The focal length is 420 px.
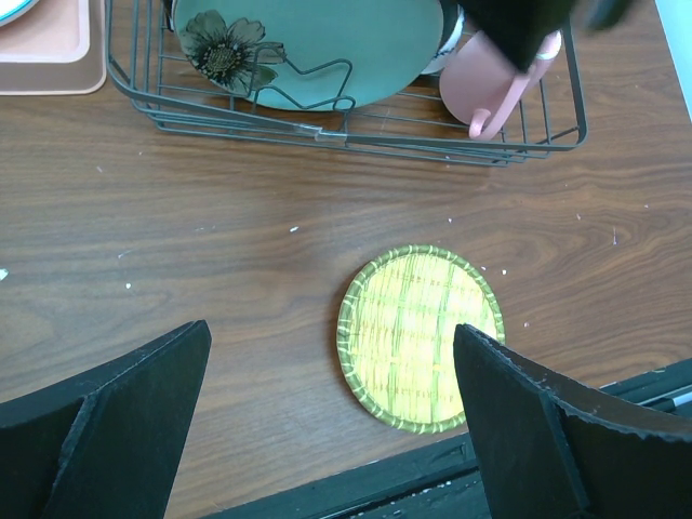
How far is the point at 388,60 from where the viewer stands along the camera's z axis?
35.1cm

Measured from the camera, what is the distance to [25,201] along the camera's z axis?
13.12 inches

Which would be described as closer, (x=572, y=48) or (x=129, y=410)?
(x=129, y=410)

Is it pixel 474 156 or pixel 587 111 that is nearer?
pixel 474 156

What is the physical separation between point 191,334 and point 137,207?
0.274 m

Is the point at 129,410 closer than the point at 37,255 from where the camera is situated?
Yes

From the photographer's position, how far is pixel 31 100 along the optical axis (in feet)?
1.141

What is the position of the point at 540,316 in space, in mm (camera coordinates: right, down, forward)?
(214, 61, 479)

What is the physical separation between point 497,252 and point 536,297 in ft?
0.232

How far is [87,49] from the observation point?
33.3 cm

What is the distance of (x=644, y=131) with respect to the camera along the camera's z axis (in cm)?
59.9

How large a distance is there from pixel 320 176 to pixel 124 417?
350 millimetres

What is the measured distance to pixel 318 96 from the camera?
39.1 centimetres

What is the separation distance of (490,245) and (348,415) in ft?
0.789

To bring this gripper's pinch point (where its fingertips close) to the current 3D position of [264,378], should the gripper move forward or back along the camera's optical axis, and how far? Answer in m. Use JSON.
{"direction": "forward", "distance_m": 0.221}

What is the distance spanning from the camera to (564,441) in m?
0.074

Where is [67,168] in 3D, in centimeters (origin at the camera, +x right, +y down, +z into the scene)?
(-23.8, -7.9, 34.8)

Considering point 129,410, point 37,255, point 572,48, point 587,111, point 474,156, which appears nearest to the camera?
point 129,410

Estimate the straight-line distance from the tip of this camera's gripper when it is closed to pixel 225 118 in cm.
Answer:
24.3

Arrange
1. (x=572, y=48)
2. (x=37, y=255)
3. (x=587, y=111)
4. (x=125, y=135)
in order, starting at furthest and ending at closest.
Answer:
(x=587, y=111) → (x=572, y=48) → (x=125, y=135) → (x=37, y=255)

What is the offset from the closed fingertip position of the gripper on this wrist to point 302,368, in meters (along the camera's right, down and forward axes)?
(-0.038, 0.071, 0.233)

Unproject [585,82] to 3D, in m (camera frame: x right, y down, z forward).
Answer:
(0.321, -0.249, 0.576)

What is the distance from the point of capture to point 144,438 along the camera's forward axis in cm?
10.1

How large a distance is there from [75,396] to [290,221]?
1.072 ft

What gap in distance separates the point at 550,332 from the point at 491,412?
418 millimetres

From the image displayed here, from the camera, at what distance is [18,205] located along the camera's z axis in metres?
0.331

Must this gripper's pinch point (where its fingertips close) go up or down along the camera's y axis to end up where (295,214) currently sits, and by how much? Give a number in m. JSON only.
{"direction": "up", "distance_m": 0.071}
